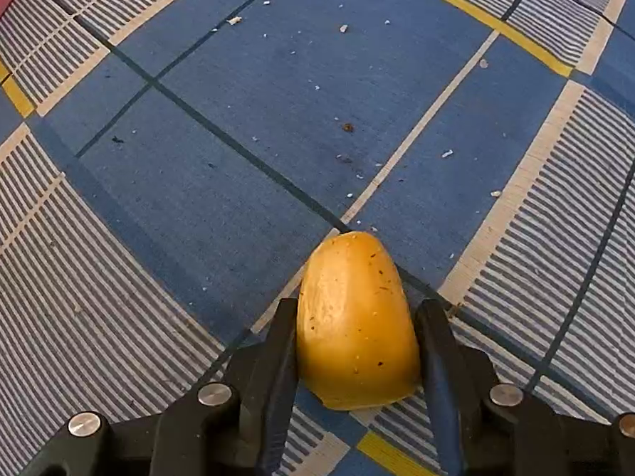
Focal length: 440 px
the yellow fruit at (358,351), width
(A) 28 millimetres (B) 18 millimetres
A
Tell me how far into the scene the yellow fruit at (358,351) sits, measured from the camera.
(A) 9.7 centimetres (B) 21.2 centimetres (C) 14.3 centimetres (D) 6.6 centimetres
A
